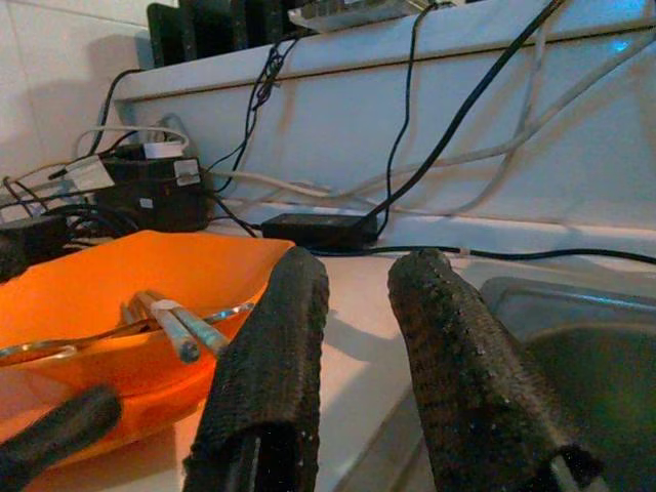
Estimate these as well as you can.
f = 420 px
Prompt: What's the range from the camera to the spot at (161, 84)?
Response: About 60.9 cm

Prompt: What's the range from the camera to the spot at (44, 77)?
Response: About 59.3 cm

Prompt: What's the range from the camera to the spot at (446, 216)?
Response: About 43.4 cm

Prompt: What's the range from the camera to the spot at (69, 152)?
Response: About 62.7 cm

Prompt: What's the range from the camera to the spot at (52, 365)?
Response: About 15.6 cm

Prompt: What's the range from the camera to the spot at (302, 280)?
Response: About 8.4 cm

